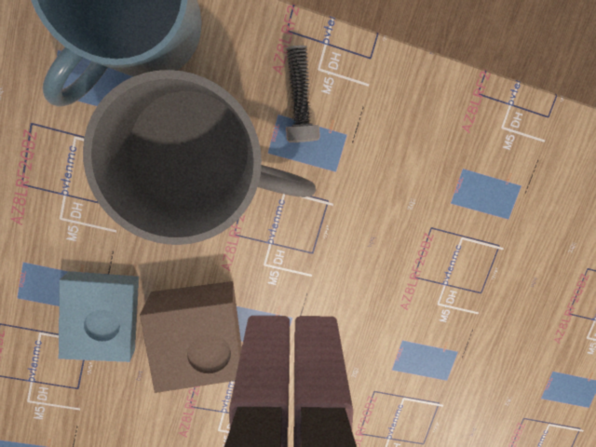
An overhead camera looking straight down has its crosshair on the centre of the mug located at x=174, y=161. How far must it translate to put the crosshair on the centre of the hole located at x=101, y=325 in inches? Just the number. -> 5.8
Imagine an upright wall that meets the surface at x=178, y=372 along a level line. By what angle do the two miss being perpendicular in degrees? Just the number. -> 0
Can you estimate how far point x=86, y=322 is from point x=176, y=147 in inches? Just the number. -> 6.0
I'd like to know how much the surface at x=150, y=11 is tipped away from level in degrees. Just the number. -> 0
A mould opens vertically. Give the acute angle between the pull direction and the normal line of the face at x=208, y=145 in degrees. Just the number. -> 0
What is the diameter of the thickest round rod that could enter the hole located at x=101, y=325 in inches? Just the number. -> 1.0
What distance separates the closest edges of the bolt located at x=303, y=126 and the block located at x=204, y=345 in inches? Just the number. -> 4.8
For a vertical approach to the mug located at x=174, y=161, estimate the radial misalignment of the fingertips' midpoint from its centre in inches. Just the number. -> 2.1
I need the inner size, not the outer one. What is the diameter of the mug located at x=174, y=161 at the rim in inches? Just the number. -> 3.5
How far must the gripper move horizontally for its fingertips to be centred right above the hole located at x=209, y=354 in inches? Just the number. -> 5.0
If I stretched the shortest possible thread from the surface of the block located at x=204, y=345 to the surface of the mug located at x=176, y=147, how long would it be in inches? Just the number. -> 2.3
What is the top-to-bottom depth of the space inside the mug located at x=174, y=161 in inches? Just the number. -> 3.2
